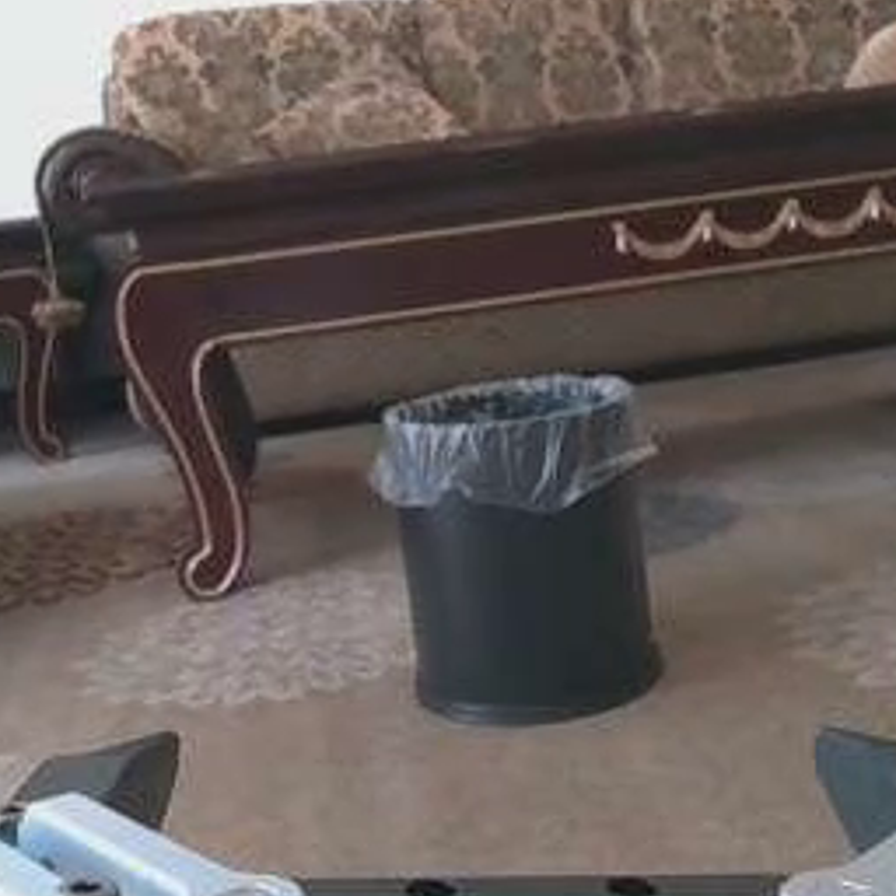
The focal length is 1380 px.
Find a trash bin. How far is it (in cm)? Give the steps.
Pixel: (505, 477)
Edges: (406, 569), (638, 536)
Apparent size = √((638 − 406)² + (569 − 536)²) = 234 px
True size ≈ 19.9 cm
Depth = focal length × true size / apparent size = 1380 × 19.9 / 234 = 117.4 cm
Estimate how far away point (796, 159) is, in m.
1.69
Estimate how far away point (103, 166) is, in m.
2.66
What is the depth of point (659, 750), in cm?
107.4
